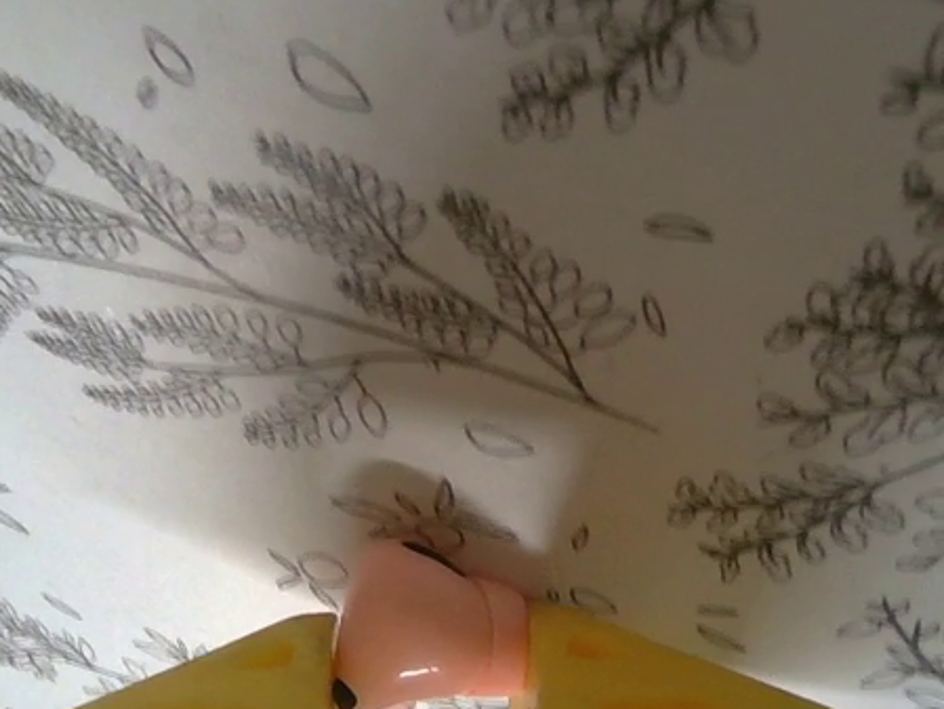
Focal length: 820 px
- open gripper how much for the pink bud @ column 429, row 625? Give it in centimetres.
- About 1.4 centimetres.
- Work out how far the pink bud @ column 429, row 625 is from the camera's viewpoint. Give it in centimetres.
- 8.1 centimetres.
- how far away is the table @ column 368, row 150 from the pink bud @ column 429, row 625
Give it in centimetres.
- Close to 4.7 centimetres.
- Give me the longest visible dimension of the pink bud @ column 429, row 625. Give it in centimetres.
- Roughly 2.0 centimetres at its longest.
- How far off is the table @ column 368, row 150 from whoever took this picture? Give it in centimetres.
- 6.6 centimetres, roughly.
